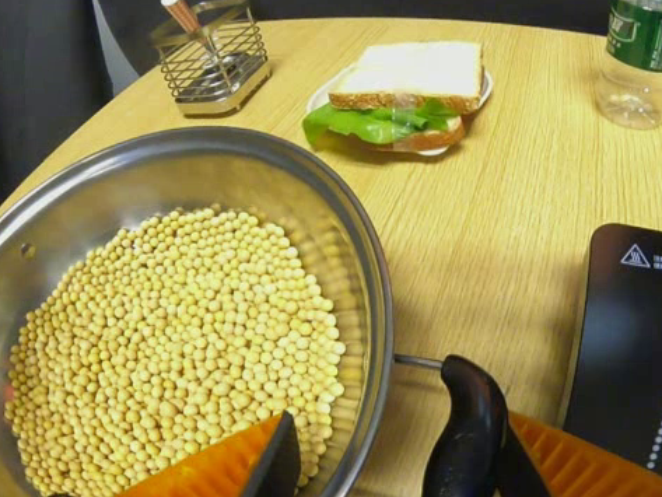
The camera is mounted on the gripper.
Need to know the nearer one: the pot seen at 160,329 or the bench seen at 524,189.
pot
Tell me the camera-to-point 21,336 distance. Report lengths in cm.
22.6
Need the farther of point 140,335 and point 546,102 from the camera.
point 546,102
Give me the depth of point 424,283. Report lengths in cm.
24.5
